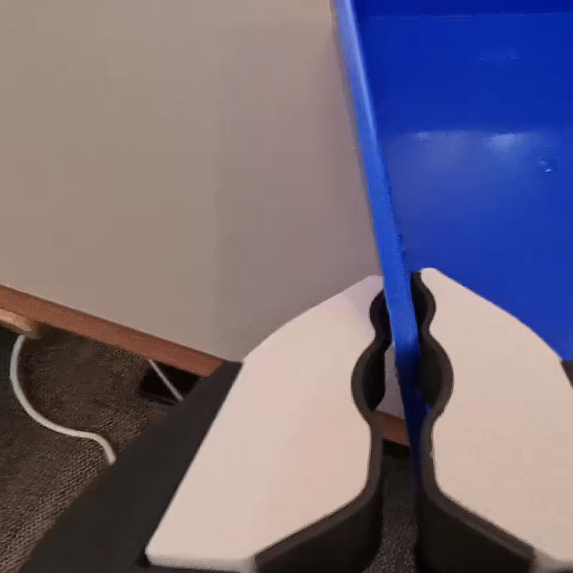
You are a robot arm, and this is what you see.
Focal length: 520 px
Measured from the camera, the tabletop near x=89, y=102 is 30 centimeters away.
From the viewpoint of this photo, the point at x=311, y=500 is 7 centimeters away.
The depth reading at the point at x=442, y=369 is 9 centimeters.
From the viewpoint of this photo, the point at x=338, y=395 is 9 centimeters away.
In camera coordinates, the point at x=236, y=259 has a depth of 24 centimeters.
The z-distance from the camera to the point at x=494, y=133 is 26 centimeters.
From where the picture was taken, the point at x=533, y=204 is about 23 centimeters away.
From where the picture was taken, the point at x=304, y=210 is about 25 centimeters away.
